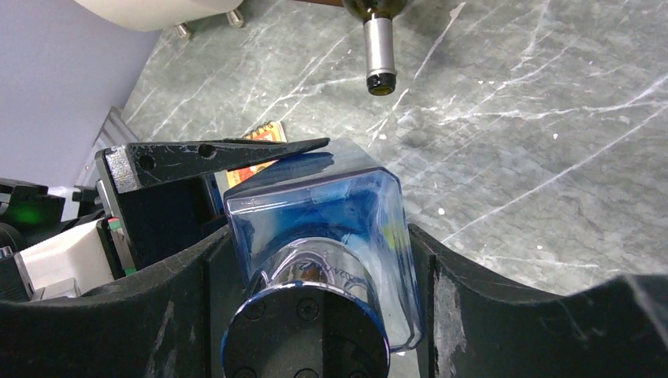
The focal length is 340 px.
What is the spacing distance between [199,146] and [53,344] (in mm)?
147

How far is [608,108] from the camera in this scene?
0.311 m

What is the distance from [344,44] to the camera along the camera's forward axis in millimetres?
453

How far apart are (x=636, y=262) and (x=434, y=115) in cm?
22.8

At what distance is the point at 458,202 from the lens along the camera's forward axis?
0.363m

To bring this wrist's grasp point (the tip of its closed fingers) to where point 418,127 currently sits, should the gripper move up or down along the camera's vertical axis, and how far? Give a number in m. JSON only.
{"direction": "up", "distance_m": 0.088}

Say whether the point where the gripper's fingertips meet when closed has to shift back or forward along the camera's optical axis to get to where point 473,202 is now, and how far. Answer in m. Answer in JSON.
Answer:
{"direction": "forward", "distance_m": 0.207}

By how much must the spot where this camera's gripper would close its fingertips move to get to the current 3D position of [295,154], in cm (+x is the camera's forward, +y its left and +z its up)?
(6.0, 2.1, 3.9)

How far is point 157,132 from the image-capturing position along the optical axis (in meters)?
0.618

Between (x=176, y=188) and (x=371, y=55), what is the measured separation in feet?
0.754

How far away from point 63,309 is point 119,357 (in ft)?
0.061

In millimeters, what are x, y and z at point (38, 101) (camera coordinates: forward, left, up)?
(592, 529, 151)

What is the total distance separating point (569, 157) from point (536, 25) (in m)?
0.141

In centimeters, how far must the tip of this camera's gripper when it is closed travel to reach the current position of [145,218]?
9.2

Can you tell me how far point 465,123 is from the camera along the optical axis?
0.369 meters

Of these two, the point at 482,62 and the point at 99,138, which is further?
the point at 99,138

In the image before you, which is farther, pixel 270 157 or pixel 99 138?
pixel 99 138

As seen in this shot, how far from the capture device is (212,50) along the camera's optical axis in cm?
57.5

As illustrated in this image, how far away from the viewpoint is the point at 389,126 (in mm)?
409

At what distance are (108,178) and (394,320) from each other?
14.4 centimetres

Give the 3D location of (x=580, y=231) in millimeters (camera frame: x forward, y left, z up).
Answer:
(310, -220, -40)

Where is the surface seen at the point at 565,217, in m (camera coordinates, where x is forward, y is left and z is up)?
(0.317, -0.211, -0.028)

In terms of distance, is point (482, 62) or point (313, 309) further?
point (482, 62)

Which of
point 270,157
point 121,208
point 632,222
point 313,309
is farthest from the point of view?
point 632,222

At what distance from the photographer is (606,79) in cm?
31.4

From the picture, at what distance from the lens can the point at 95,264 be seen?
0.501 ft

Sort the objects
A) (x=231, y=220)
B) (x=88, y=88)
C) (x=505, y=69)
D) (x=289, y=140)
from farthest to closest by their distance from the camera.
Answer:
(x=88, y=88), (x=289, y=140), (x=505, y=69), (x=231, y=220)
